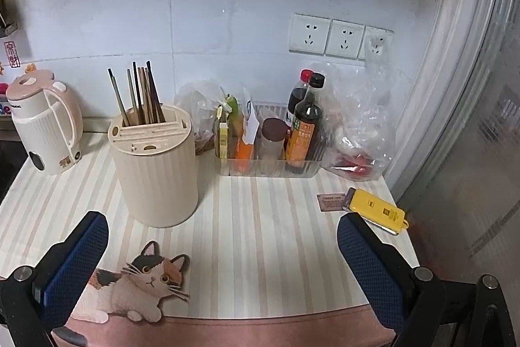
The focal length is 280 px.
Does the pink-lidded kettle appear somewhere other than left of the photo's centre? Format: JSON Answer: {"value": "no"}
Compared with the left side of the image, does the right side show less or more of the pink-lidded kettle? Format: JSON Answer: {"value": "less"}
